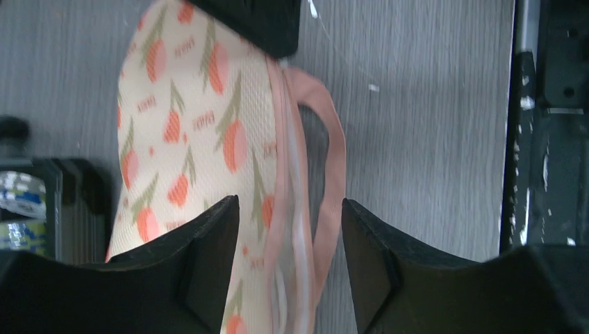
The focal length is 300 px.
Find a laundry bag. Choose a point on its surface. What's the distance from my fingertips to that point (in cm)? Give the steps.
Where the fingertips would meet: pixel (289, 204), depth ~ 14.9 cm
Laundry bag: pixel (201, 132), depth ~ 19.1 cm
Forward = object depth - fingertip depth = 19.1 - 14.9 = 4.2 cm
Right of the fingertips ~ -5.6 cm
Down from the fingertips ~ -4.1 cm
Straight-line distance = sqrt(forward**2 + right**2 + down**2) = sqrt(4.2**2 + (-5.6)**2 + (-4.1)**2) = 8.1 cm
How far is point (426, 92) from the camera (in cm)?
22.8
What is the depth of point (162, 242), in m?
0.088
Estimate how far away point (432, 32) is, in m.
0.229
